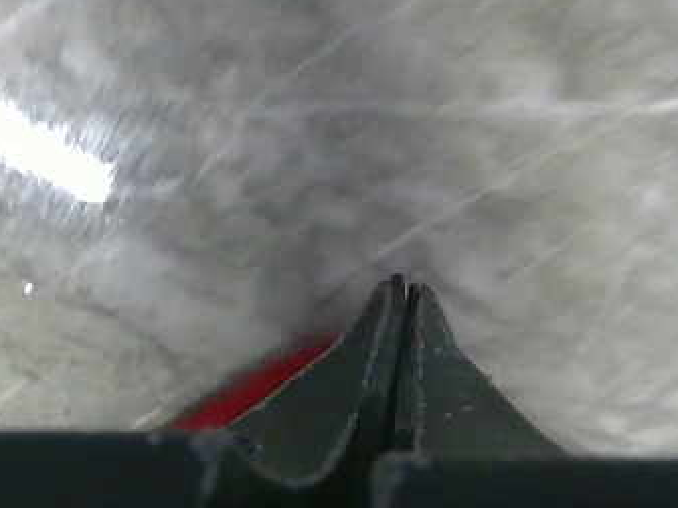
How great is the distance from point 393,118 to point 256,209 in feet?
0.105

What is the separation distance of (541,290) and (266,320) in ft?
0.197

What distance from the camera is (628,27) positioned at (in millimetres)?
150

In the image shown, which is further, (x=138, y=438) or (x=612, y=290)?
(x=612, y=290)

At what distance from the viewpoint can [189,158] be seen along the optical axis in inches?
5.96

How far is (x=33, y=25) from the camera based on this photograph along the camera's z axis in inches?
5.45

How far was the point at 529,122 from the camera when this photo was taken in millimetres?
156

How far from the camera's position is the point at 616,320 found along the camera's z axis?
179 mm

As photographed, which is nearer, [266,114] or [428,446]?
[428,446]

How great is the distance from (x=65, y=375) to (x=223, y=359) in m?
0.031

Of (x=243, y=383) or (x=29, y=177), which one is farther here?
(x=243, y=383)

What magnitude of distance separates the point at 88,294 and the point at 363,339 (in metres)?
0.070

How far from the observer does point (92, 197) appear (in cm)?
15.3

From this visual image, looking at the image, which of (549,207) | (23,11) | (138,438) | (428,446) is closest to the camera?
(138,438)

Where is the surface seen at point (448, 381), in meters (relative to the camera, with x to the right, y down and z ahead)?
(0.013, 0.015, 0.096)

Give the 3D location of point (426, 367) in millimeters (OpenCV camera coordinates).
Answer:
(11, 14, 101)

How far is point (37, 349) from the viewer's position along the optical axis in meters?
0.164

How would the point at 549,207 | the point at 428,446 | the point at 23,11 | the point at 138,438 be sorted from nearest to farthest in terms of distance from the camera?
the point at 138,438 < the point at 428,446 < the point at 23,11 < the point at 549,207

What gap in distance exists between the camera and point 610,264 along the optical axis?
0.173m

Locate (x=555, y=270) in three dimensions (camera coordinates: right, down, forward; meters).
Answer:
(0.048, 0.004, 0.171)

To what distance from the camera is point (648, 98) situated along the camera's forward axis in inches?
6.17

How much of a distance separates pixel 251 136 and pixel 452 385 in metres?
0.074

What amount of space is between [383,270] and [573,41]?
0.060 metres
